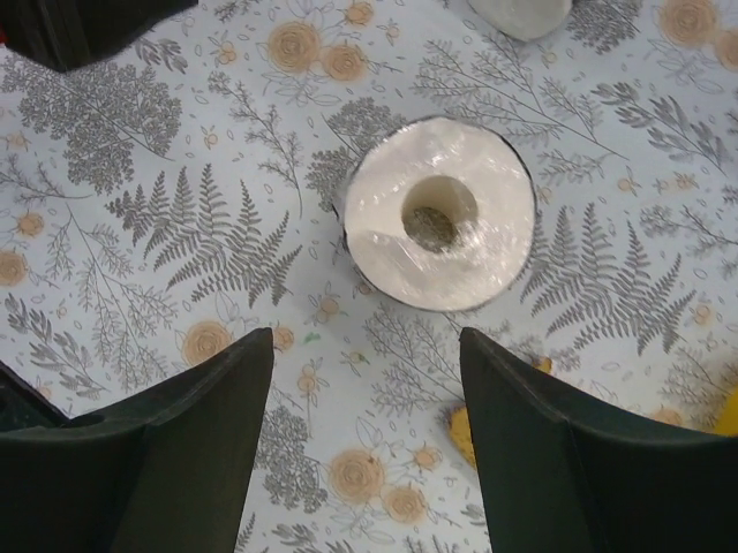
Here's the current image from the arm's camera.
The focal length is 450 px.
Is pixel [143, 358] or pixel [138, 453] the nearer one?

Pixel [138, 453].

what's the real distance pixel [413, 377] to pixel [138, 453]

28.1 cm.

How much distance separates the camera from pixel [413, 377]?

33.4 cm.

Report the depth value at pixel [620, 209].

32.5 cm.

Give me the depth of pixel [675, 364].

32.1 cm.

